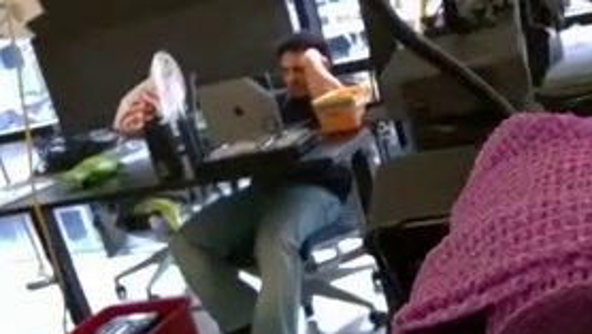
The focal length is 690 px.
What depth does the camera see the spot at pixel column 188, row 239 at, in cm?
268.1 cm
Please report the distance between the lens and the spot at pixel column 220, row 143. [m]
2.405 m
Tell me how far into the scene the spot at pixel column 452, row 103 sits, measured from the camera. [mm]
276 mm
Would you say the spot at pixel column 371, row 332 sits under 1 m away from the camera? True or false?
false
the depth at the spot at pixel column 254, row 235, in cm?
258.2 cm
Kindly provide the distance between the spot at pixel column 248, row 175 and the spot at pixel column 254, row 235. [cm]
50.7 cm
